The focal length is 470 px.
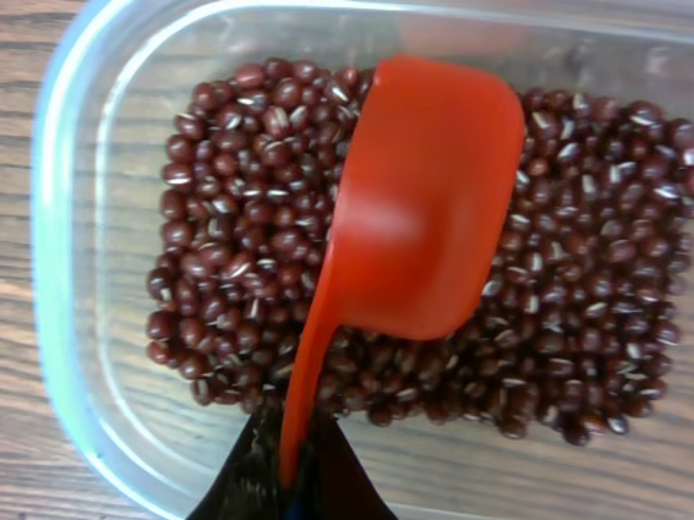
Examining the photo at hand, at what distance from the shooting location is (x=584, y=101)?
0.409 feet

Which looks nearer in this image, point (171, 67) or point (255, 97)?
point (255, 97)

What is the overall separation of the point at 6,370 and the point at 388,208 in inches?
6.51

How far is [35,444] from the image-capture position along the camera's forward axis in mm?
176

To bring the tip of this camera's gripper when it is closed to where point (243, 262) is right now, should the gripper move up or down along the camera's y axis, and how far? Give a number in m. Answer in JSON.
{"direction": "up", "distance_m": 0.034}

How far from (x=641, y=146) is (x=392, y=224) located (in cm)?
7.4

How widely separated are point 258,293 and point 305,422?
0.047 m

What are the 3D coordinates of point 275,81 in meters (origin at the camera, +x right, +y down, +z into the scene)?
(-0.019, -0.047, 0.121)

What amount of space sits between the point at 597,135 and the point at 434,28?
5.6 centimetres

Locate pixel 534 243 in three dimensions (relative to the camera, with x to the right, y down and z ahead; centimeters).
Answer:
(4.9, -0.4, 12.8)

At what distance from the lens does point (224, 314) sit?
0.397 feet

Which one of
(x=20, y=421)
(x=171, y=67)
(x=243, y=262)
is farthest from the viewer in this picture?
(x=20, y=421)

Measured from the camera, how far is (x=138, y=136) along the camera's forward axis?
145 mm

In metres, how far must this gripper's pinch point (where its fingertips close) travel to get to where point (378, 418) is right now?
0.039

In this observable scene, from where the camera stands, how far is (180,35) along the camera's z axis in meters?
0.138

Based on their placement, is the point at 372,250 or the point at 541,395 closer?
the point at 372,250

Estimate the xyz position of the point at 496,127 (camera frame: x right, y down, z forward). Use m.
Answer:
(0.032, -0.029, 0.105)

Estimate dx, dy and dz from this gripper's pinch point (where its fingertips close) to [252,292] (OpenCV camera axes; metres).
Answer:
(-0.015, -0.026, 0.026)

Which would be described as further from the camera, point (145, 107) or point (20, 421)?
point (20, 421)

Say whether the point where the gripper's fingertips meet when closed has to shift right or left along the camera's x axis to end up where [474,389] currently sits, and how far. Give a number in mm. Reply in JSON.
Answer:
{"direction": "right", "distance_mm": 44}

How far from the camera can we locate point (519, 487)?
0.181 m

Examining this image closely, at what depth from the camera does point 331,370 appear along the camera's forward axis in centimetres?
12.3

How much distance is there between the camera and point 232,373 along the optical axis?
0.121 m

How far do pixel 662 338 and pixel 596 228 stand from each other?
34mm

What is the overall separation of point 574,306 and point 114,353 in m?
0.150

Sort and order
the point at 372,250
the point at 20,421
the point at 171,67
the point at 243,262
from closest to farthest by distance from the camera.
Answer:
the point at 372,250, the point at 243,262, the point at 171,67, the point at 20,421

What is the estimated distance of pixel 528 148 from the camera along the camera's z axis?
125mm
